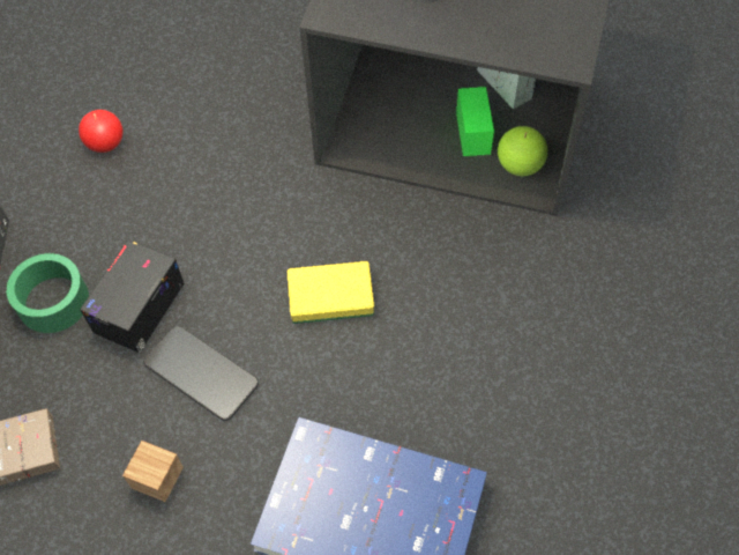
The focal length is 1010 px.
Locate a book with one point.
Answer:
(365,498)

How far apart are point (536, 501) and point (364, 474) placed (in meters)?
0.22

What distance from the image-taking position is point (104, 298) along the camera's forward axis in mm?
1330

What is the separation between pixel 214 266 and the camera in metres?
1.43

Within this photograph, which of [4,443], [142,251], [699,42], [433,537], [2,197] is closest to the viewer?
[433,537]

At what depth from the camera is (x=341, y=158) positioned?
1510mm

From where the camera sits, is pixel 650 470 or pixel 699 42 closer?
pixel 650 470

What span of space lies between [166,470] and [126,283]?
0.26 m

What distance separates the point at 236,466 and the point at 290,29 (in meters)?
0.74

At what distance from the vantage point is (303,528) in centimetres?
121.0

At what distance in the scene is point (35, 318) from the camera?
134.8cm

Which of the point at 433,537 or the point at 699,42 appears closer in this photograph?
the point at 433,537

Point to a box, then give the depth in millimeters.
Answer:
(133,296), 1331 millimeters

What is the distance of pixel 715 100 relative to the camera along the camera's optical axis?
156.3 cm

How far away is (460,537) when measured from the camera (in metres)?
1.20

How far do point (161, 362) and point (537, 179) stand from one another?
23.49 inches

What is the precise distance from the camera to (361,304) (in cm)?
136.5

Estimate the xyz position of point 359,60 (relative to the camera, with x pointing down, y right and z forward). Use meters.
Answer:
(-0.342, -0.015, 1.605)

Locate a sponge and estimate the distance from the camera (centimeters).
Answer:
(330, 293), 137.5 centimeters

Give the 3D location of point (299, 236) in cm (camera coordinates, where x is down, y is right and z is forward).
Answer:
(-5.9, -10.0, 145.3)
